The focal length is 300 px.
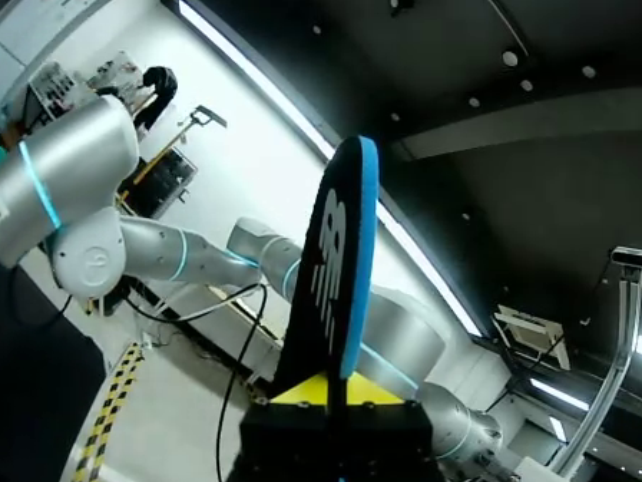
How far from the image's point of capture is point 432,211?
11.135 ft

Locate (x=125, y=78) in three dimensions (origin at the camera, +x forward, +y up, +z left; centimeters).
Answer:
(250.7, 187.5, 220.5)

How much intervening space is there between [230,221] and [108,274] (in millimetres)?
2799

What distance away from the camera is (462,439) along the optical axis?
38.2 centimetres

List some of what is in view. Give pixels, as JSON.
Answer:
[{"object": "insole", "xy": [343, 256]}]

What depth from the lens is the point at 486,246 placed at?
3.52 m

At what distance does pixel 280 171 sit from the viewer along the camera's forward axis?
3.13 meters

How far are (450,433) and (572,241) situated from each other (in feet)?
9.55

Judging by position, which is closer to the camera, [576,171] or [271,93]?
[576,171]

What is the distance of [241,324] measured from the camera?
312.9 centimetres

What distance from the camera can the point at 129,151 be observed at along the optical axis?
24.4cm

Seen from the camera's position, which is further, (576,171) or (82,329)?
(576,171)

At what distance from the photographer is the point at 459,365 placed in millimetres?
4100

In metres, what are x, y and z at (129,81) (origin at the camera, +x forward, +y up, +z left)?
(2.531, 1.829, 2.143)

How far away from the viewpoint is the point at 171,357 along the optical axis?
2294 millimetres

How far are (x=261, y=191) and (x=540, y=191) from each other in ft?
9.05

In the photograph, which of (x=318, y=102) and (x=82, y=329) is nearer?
(x=82, y=329)

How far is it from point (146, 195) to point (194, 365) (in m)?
1.62
